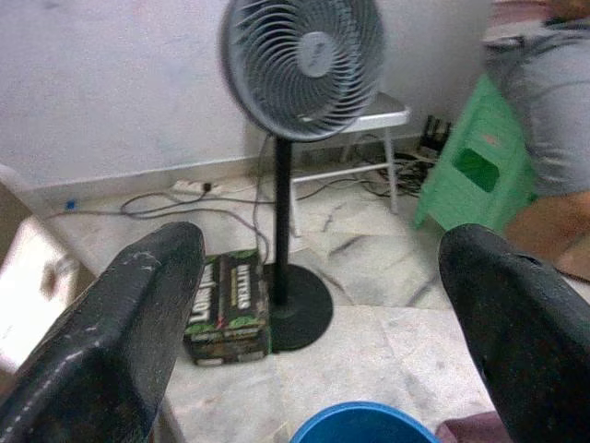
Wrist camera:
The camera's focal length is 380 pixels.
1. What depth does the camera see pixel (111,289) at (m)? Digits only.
0.063
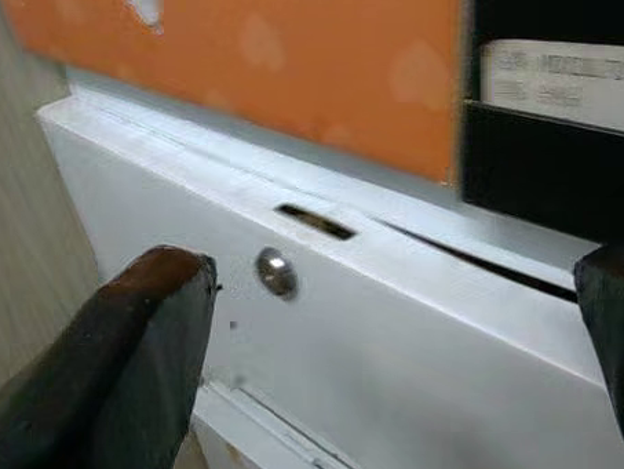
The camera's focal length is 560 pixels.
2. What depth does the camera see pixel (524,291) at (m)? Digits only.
0.154
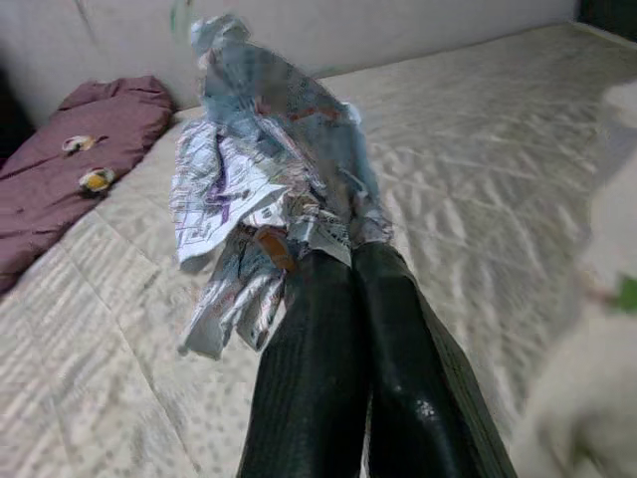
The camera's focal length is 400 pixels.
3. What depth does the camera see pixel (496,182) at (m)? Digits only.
0.603
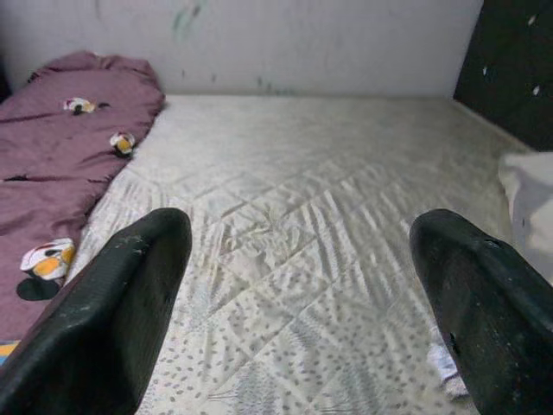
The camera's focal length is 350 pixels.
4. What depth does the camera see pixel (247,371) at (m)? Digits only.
0.478
